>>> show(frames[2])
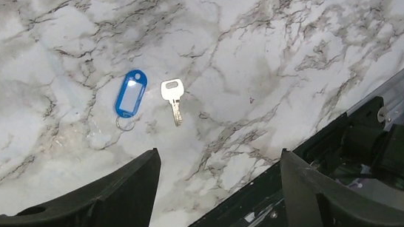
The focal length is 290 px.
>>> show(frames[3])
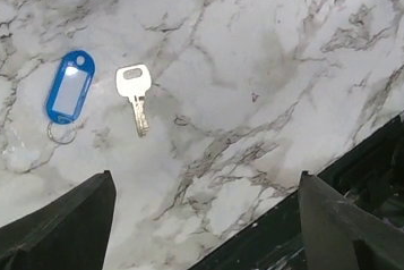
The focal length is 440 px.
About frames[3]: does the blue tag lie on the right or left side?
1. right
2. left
2
